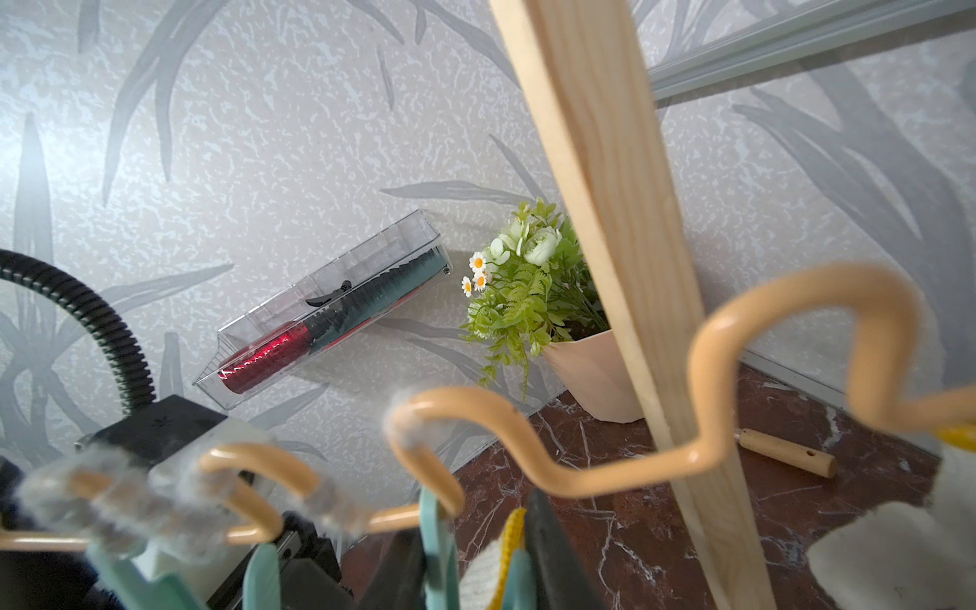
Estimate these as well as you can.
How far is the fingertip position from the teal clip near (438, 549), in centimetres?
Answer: 2.3 centimetres
